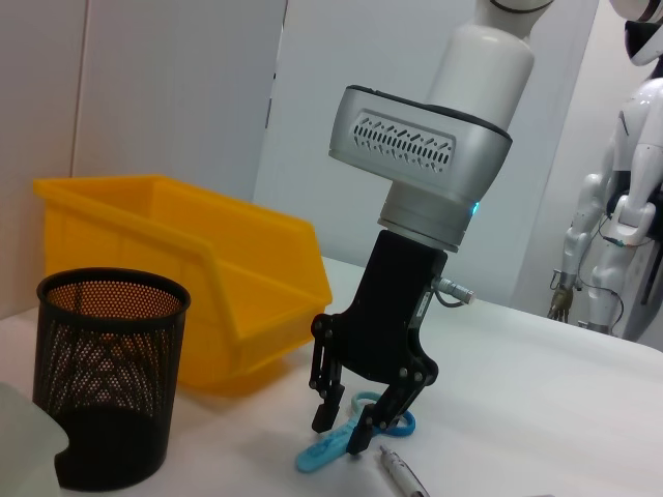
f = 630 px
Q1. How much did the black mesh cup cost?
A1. Can't tell from the photo.

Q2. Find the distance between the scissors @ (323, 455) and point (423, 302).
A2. roughly 12.2cm

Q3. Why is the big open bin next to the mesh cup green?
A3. The bin is actually yellow-orange, not green.

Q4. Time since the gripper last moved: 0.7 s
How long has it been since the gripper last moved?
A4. It has been 0.7 seconds since the gripper last moved.

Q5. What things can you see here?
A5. I can see a robot arm with a black gripper, a yellow bin, a black mesh cup, blue scissors, a silver pen and another robot arm in the background.

